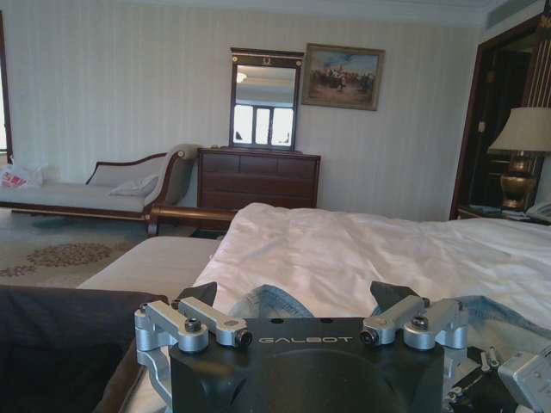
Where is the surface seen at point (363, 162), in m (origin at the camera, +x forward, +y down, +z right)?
(3.712, -0.529, 0.952)

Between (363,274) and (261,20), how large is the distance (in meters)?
3.323

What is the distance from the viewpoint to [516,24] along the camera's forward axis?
2.935 meters

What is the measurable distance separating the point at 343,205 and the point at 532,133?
1868mm

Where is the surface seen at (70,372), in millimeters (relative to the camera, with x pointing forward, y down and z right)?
(578, 278, -354)

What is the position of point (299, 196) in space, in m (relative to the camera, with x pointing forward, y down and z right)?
(3.267, -0.134, 0.217)

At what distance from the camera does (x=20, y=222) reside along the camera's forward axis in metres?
3.342

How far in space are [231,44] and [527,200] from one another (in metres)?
3.003

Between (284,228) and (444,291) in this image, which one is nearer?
(444,291)

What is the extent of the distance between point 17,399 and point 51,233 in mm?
3022

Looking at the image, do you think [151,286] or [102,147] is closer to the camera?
[151,286]

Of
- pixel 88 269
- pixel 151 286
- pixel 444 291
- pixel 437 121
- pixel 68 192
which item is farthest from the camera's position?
pixel 437 121

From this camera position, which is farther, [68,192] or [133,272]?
[68,192]

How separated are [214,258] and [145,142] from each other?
308.6 centimetres

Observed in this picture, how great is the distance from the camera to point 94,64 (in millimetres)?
3491

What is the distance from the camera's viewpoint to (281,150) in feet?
11.842

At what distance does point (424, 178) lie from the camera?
12.301 ft

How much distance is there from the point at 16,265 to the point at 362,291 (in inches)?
100.07

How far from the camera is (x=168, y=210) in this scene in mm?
1811

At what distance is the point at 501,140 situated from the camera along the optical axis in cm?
241.3

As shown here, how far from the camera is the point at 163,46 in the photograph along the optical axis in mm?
3469

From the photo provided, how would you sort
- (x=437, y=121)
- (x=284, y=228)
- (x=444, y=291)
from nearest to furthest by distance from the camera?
(x=444, y=291)
(x=284, y=228)
(x=437, y=121)

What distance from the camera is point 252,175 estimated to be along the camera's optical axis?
10.631ft
